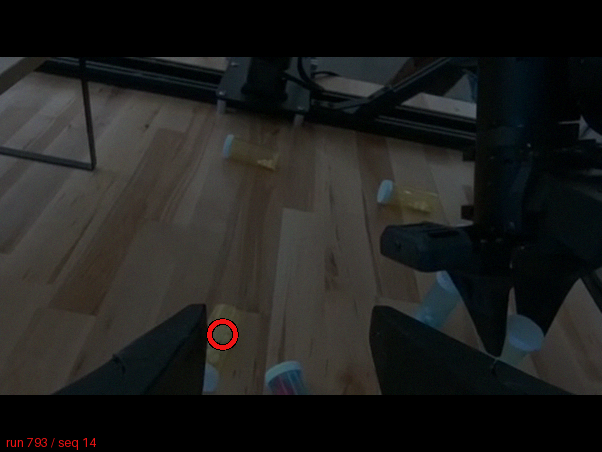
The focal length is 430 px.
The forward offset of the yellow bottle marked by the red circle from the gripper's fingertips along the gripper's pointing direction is 7.3 inches.
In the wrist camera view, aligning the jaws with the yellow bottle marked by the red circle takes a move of 1.5 inches to the left and 4.5 inches down.
